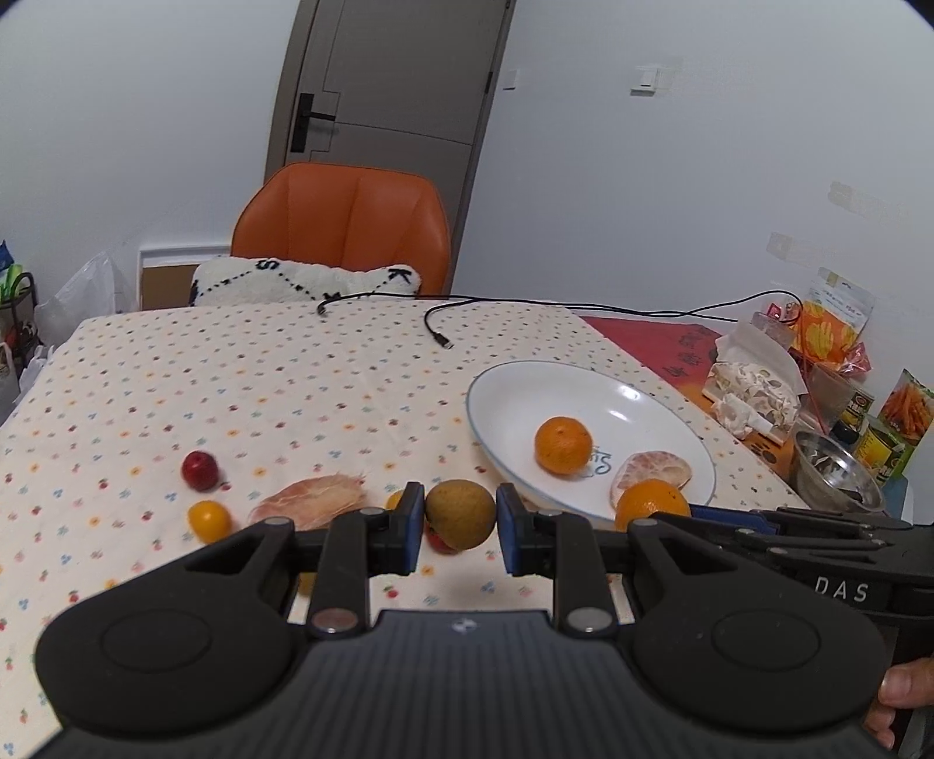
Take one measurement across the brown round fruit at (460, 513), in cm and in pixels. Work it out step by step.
Actual size ≈ 2.6 cm
Edges: (460, 479), (460, 553)
Apparent size = 553 - 479 = 74 px
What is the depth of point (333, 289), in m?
0.836
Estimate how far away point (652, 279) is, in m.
1.092
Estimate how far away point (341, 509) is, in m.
0.227
